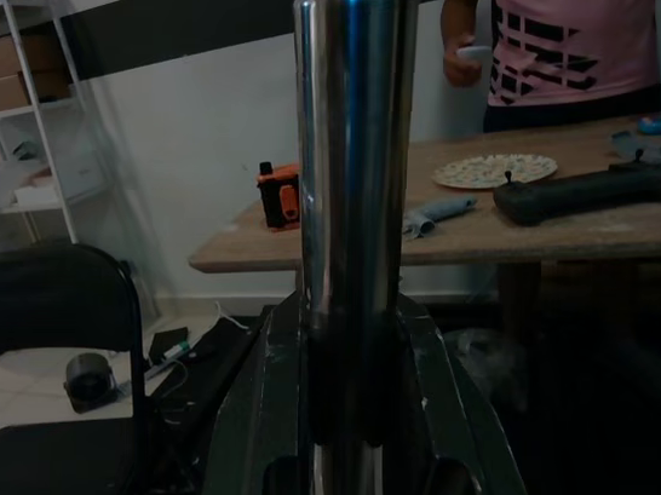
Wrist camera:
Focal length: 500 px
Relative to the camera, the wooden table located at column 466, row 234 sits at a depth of 56.5 cm.
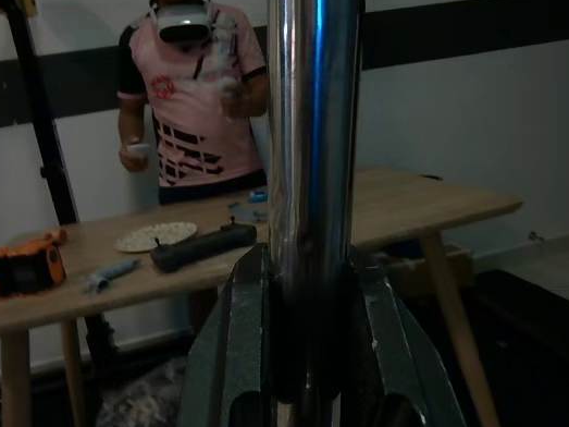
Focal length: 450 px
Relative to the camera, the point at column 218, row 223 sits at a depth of 98.6 cm.
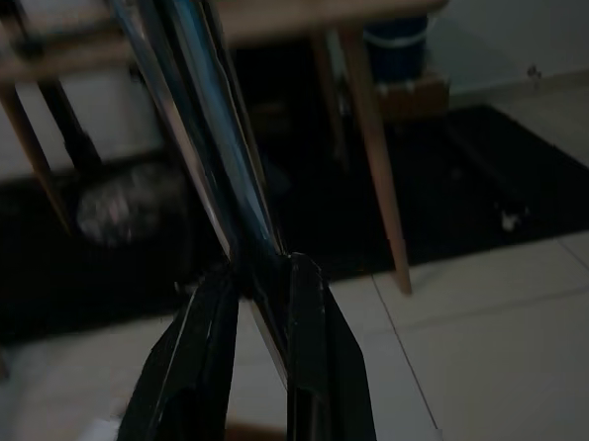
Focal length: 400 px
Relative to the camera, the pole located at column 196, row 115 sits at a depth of 8.5 cm.
